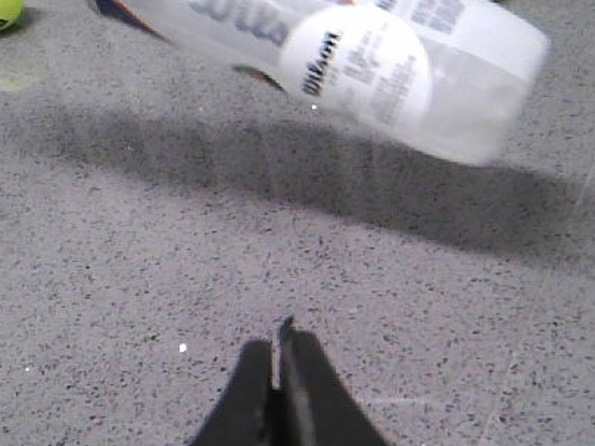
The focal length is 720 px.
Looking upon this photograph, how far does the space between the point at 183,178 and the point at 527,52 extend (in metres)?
0.24

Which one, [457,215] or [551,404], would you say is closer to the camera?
[551,404]

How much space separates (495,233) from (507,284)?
3.8cm

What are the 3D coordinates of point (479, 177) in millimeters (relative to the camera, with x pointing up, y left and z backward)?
(28, -109, -440)

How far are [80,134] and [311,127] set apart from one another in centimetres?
17.3

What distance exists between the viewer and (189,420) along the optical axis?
1.092ft

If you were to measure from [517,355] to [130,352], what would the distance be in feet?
0.61

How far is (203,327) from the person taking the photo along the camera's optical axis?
0.37 metres

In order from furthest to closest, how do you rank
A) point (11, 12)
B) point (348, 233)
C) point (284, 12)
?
1. point (11, 12)
2. point (348, 233)
3. point (284, 12)

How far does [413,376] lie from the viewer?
33.8 cm

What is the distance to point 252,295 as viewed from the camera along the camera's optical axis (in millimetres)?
387

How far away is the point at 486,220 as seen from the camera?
411 mm

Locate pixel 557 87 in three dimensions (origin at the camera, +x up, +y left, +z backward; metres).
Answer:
(0.093, -0.177, -0.503)

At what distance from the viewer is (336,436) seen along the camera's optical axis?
0.08 meters

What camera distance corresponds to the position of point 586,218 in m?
0.40

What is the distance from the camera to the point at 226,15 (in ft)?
1.05

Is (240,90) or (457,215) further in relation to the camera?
(240,90)

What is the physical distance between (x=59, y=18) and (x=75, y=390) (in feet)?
1.50

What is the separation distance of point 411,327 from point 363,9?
15.3cm

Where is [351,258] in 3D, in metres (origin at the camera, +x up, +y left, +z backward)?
(-0.019, -0.029, -0.400)

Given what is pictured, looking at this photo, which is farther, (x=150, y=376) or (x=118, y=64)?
(x=118, y=64)

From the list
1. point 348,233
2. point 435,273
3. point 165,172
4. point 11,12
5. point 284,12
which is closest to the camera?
point 284,12

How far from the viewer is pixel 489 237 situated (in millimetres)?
400
